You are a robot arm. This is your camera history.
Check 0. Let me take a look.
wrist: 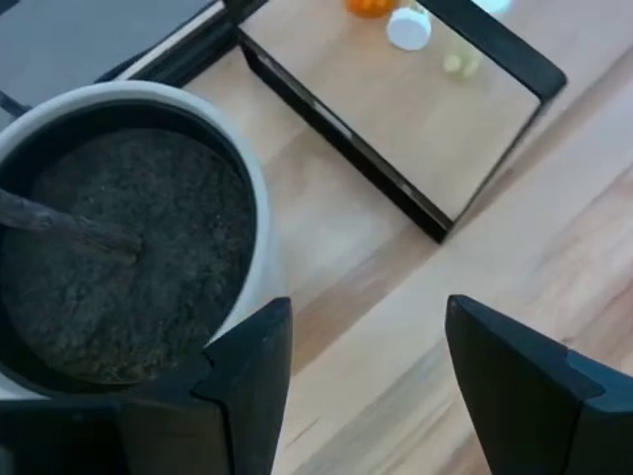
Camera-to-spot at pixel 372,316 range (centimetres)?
28.2 cm.
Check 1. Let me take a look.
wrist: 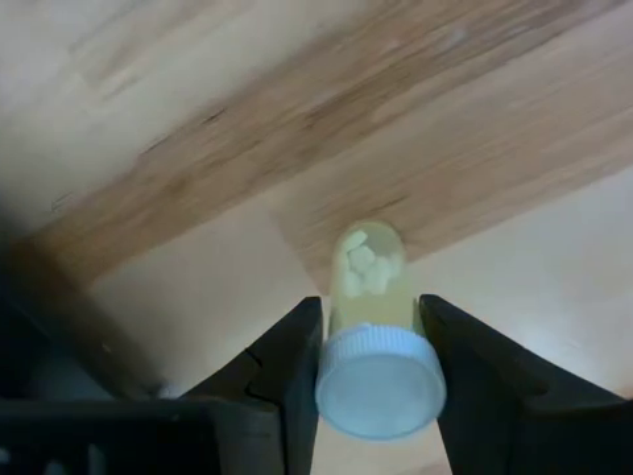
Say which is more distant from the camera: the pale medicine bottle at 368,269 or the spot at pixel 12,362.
The spot at pixel 12,362.
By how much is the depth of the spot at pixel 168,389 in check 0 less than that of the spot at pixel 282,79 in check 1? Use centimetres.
5.5 cm.
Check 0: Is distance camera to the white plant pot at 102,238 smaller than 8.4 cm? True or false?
False.
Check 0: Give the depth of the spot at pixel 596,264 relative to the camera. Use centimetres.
27.6 cm.
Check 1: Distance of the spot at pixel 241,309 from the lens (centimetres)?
15.2 cm.
